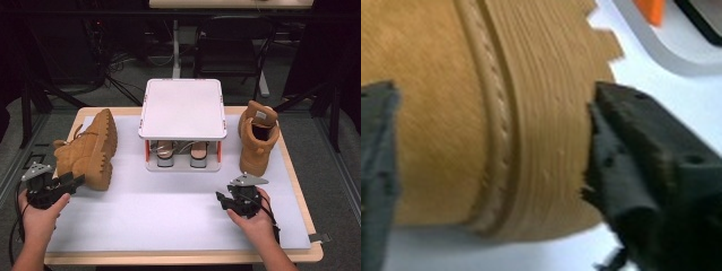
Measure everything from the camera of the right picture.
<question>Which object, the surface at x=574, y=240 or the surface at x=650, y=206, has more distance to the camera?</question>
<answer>surface at x=574, y=240</answer>
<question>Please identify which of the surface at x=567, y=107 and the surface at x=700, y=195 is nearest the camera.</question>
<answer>surface at x=700, y=195</answer>
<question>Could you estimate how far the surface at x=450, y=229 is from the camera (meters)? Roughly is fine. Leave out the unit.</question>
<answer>0.19</answer>
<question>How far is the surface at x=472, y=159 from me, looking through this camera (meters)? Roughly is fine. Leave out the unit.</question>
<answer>0.14</answer>
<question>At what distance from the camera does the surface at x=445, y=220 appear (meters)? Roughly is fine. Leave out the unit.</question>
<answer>0.16</answer>
